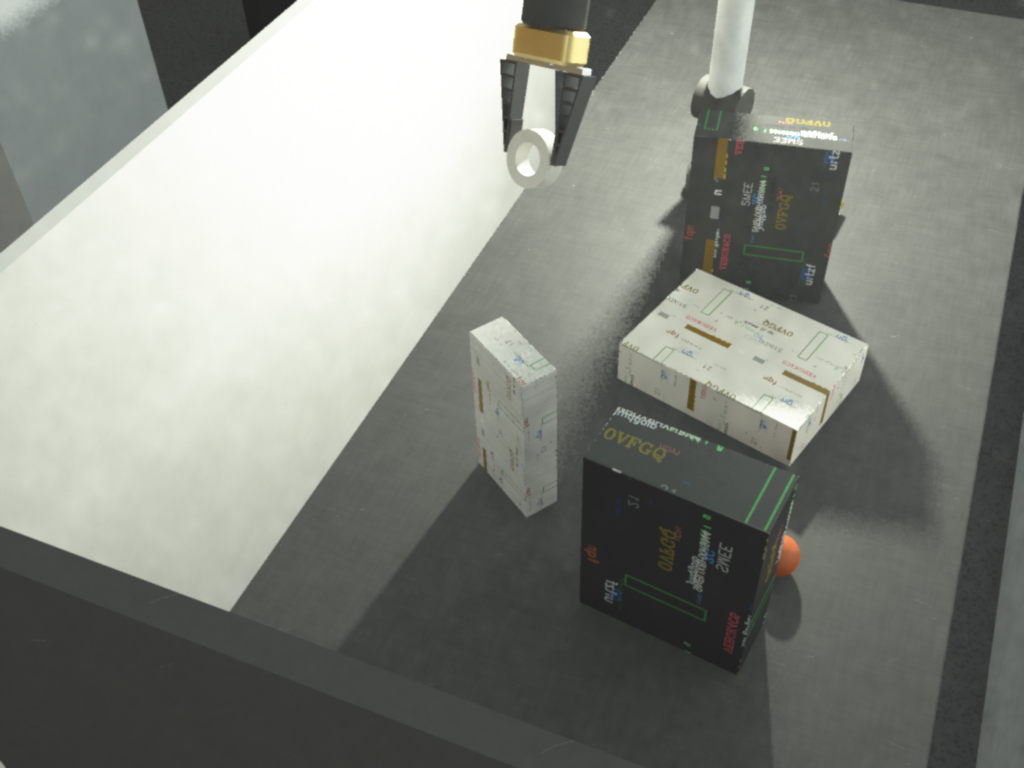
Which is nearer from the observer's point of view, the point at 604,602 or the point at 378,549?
the point at 604,602

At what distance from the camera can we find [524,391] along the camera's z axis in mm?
976

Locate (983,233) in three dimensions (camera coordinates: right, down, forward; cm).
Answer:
(59.7, -19.1, 140.3)

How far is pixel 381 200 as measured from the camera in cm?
165.0

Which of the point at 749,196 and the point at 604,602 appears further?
the point at 749,196

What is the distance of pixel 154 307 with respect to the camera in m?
1.205

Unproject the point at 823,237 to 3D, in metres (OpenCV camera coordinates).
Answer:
(0.351, -0.165, 1.248)

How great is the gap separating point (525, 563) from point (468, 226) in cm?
104.9

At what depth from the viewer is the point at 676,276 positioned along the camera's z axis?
53.53 inches

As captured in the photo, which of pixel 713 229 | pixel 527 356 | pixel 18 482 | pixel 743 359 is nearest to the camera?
pixel 527 356

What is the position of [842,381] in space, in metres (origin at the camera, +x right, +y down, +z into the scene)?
(0.347, -0.003, 1.162)

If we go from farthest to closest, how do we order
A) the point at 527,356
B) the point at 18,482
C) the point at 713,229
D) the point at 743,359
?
the point at 713,229 > the point at 743,359 > the point at 18,482 > the point at 527,356

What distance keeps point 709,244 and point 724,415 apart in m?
0.239

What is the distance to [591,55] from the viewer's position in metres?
3.052

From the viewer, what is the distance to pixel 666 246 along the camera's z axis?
1402 millimetres

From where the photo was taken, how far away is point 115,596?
0.523 metres

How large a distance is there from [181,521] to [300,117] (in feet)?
1.714

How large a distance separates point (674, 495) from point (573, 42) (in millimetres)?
428

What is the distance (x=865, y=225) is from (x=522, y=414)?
2.151 feet

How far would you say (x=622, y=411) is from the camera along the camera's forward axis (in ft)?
3.015

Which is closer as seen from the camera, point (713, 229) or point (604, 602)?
point (604, 602)

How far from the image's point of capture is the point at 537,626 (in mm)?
1013

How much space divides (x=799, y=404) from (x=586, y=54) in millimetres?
408
